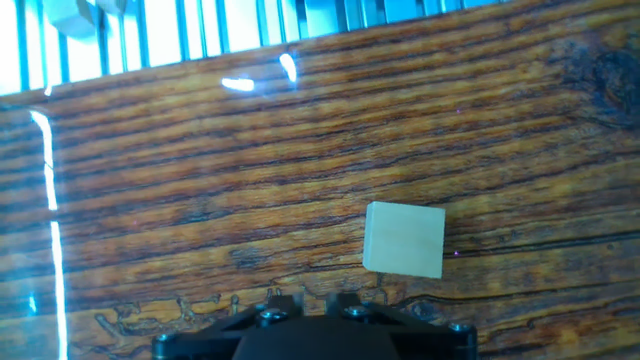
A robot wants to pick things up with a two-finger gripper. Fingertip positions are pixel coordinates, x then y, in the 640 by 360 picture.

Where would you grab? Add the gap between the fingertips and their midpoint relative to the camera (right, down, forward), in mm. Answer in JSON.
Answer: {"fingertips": [[354, 233], [445, 242]], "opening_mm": 82, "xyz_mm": [69, 56, 404]}

